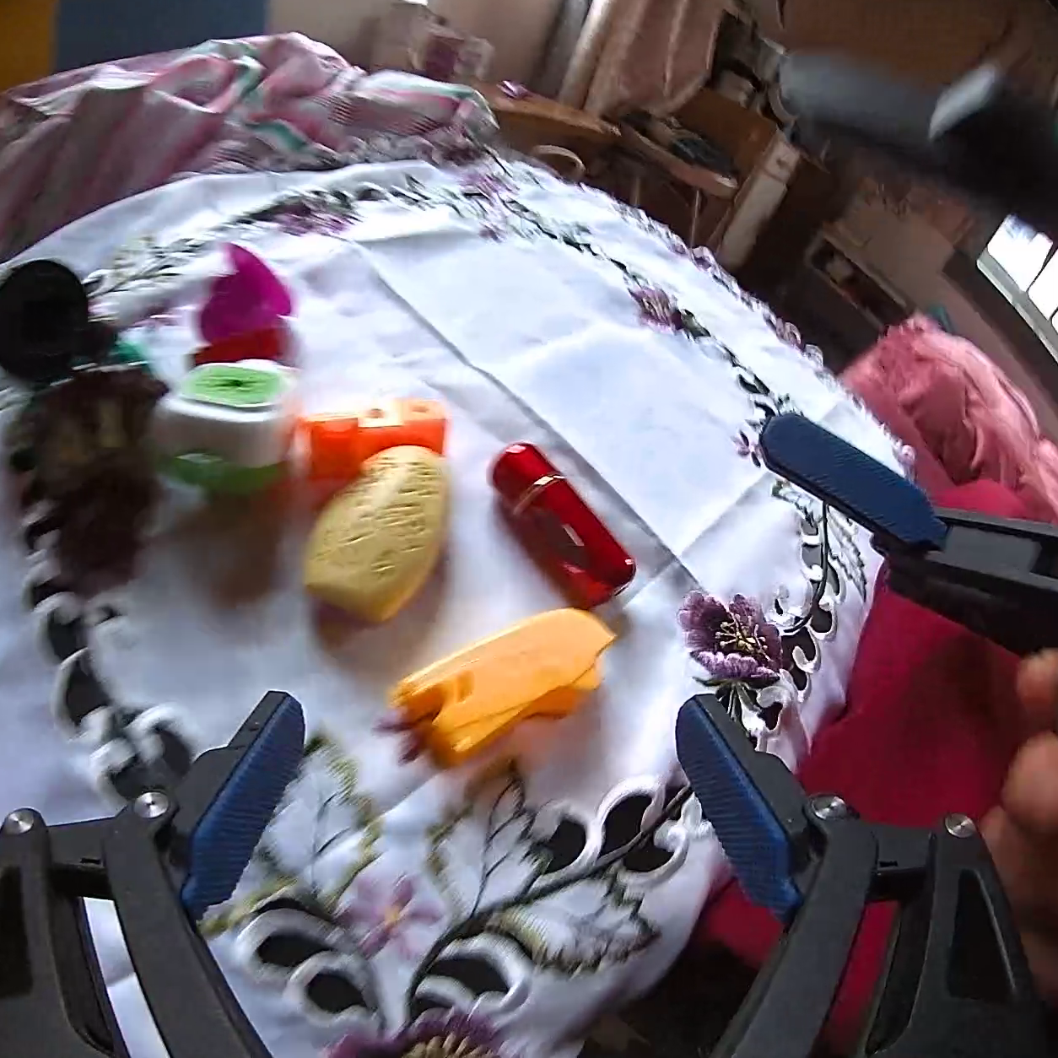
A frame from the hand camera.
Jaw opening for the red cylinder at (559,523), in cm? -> 3.1
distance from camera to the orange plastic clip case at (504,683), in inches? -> 5.9
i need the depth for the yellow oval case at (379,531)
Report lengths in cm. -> 16.8
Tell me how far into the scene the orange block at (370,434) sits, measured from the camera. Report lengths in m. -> 0.193
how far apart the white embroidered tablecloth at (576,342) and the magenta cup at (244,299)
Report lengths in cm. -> 20.0
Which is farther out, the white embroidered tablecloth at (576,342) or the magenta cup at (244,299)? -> white embroidered tablecloth
